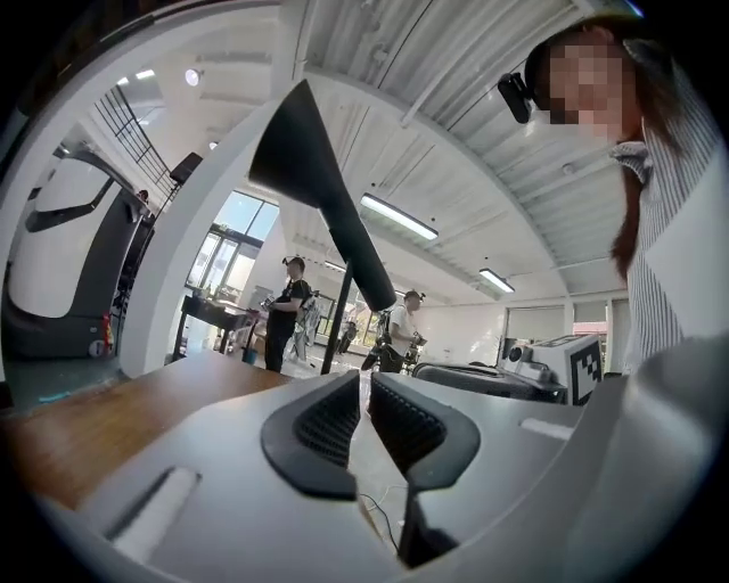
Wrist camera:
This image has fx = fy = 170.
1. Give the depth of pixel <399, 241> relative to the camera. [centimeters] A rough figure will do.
321
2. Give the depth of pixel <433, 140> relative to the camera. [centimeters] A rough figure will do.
116
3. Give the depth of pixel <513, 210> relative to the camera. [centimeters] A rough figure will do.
150
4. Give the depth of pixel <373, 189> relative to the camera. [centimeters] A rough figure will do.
224
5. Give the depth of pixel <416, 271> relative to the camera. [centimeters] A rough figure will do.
443
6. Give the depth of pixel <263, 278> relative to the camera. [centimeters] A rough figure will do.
574
